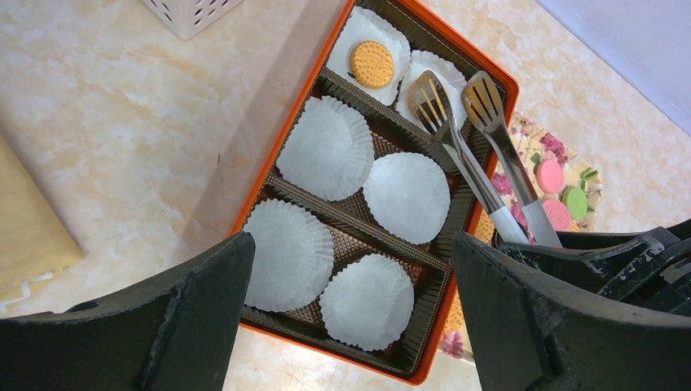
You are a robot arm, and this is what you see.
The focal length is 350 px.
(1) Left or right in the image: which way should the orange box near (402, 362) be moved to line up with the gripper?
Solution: left
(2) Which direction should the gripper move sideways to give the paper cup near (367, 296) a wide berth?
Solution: left
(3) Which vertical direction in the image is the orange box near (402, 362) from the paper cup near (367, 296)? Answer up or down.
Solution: down
